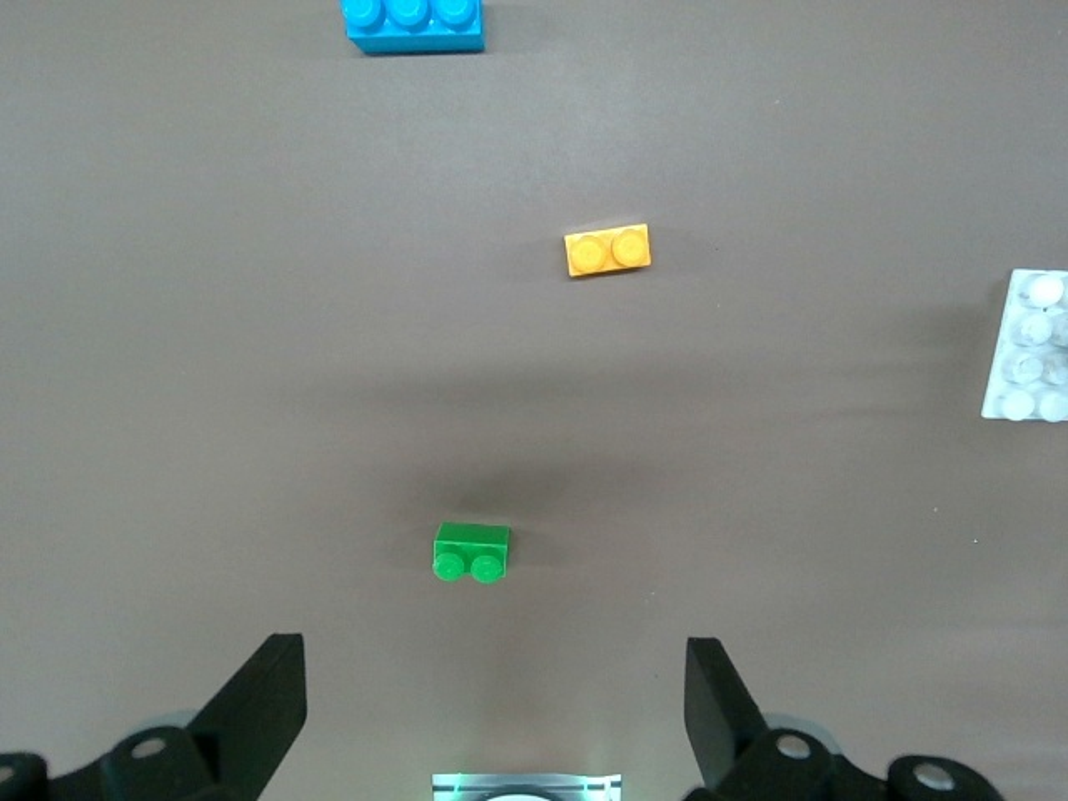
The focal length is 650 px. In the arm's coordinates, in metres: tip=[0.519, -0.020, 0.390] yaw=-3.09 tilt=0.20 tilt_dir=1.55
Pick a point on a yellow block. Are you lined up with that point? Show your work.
Yellow block: pixel (613, 249)
Going straight down, the gripper lands at: (533, 346)
Gap right in the image ≈ 0.062 m
Gap up in the image ≈ 0.081 m
Image right, in the arm's axes = (cos(yaw), sin(yaw)) = (cos(-3.09), sin(-3.09)) = (-0.999, -0.052)
Image up, in the arm's axes = (-sin(yaw), cos(yaw)) = (0.052, -0.999)
Move = gap right × image right + gap up × image up = 0.062 × (-0.999, -0.052) + 0.081 × (0.052, -0.999) = (-0.058, -0.084) m
Target = tip + move = (0.519, -0.020) + (-0.058, -0.084) = (0.461, -0.104) m
Distance to move = √((-0.058)² + (-0.084)²) = 0.102 m
Lined up (within 0.02 m)? 0.102 ≥ 0.02, so no
